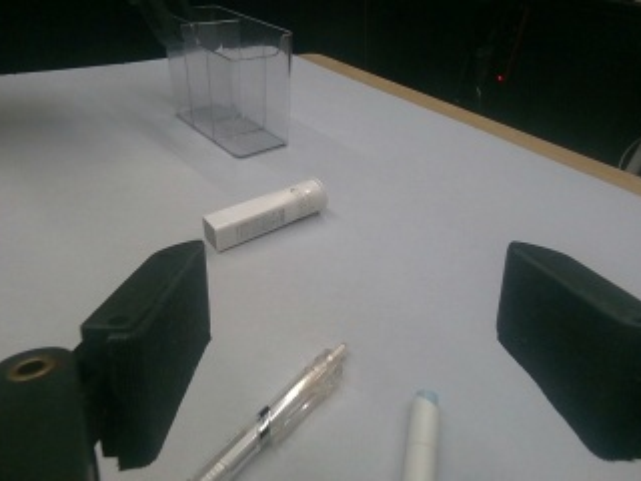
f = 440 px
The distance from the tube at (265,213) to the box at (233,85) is 13.1 cm.
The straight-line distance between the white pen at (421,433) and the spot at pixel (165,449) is 10.7 cm.
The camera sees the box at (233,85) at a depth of 35.4 cm.
